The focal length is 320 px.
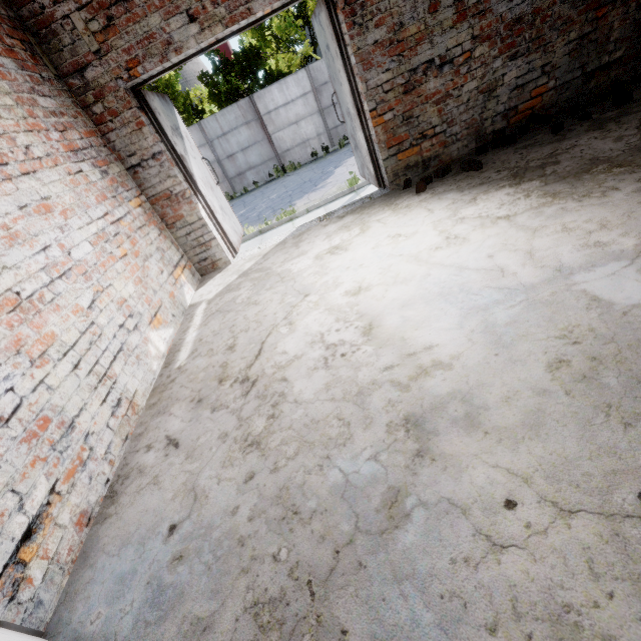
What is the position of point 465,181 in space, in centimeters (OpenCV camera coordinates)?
(161, -154, 356)

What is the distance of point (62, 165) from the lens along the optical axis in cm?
278

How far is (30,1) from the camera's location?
2986mm

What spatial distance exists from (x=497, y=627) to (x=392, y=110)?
447cm

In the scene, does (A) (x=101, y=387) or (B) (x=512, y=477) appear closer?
(B) (x=512, y=477)

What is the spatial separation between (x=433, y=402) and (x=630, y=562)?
31.2 inches

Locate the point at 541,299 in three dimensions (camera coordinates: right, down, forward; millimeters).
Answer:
(1248, -116, 1811)

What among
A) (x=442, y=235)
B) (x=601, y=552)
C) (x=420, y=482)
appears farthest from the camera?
(x=442, y=235)

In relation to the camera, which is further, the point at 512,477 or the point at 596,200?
the point at 596,200

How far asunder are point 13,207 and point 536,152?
15.3 ft

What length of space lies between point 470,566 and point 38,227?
315cm

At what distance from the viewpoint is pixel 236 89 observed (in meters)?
18.8

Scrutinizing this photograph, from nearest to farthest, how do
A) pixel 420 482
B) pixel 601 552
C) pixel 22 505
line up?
pixel 601 552 < pixel 420 482 < pixel 22 505

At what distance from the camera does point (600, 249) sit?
6.34 feet

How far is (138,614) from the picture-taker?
134cm

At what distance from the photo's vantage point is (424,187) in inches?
149

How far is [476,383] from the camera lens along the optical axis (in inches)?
61.6

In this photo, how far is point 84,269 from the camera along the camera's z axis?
2543 millimetres

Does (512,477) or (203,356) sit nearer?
(512,477)

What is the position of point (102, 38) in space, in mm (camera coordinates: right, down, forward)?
(-2161, -2797, 3180)

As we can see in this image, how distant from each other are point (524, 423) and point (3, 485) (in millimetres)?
2376

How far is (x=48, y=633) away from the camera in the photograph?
1.43m

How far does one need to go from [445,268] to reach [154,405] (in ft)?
8.13
